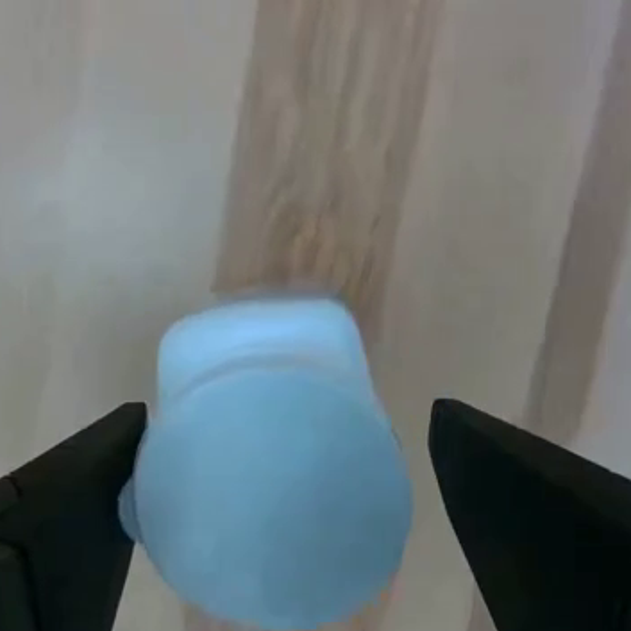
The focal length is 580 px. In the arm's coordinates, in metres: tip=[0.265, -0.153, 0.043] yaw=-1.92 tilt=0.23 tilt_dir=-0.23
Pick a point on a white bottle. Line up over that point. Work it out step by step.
White bottle: pixel (276, 454)
Where the gripper would land: (289, 429)
Error right in the picture ≈ -0.004 m
Error up in the picture ≈ 0.006 m (as if seen from straight overhead; perspective puts the point's pixel below the landing spot)
Picture right, in the arm's axes = (cos(yaw), sin(yaw)) = (cos(-1.92), sin(-1.92)) = (-0.342, -0.940)
Picture up, in the arm's axes = (-sin(yaw), cos(yaw)) = (0.940, -0.342)
Move = error right · picture right + error up · picture up = -0.004 · (-0.342, -0.940) + 0.006 · (0.940, -0.342) = (0.007, 0.002) m
Goal = tip + move = (0.265, -0.153) + (0.007, 0.002) = (0.272, -0.151) m
Distance to move = √(0.007² + 0.002²) = 0.007 m
Lined up before the move (within 0.02 m)? 0.007 < 0.02, so yes
